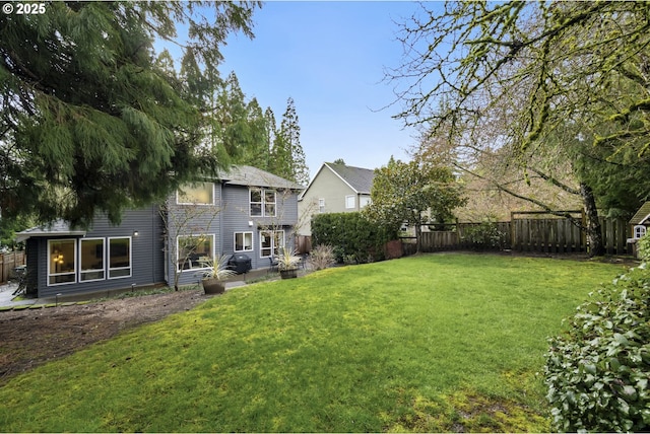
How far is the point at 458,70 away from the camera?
292 cm

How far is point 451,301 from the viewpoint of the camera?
5.31m

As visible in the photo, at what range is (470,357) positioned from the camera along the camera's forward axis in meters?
3.34

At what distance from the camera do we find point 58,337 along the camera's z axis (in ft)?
16.1

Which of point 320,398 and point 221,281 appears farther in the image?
point 221,281

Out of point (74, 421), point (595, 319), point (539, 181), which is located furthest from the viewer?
point (539, 181)

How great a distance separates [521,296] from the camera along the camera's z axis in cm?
543

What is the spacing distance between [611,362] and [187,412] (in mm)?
3325

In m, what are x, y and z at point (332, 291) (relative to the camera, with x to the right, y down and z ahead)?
(0.18, 1.73, 6.43)

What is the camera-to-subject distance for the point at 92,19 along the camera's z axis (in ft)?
10.0

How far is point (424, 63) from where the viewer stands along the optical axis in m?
2.93

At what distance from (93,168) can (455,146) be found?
10.2m

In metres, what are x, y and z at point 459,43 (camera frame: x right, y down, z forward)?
(1.34, -1.74, 2.77)

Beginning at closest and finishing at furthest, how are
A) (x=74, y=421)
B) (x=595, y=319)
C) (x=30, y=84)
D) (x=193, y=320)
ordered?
(x=595, y=319) → (x=74, y=421) → (x=30, y=84) → (x=193, y=320)

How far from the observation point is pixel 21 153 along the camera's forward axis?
13.4ft

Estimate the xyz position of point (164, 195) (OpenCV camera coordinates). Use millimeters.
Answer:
(-3211, -436, 5527)

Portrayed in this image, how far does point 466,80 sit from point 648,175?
785cm

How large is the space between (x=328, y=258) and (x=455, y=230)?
19.7ft

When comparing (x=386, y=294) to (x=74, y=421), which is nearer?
(x=74, y=421)

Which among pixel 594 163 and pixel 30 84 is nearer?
pixel 30 84

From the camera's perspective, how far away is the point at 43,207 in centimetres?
524

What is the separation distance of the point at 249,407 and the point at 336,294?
3593 mm

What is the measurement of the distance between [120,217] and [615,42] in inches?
327
